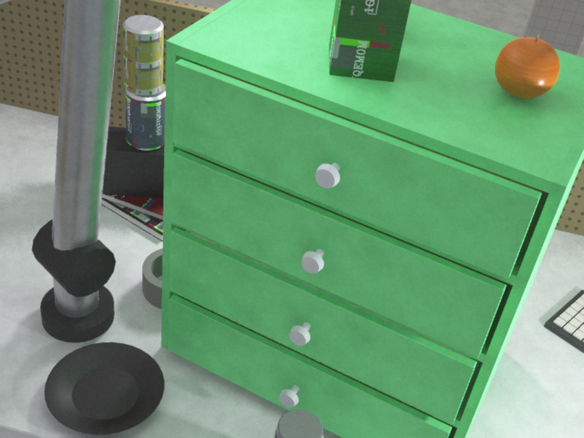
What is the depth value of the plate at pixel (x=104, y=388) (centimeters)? 118.7 cm
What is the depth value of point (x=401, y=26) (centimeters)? 88.1 cm
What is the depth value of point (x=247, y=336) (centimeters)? 113.5 cm
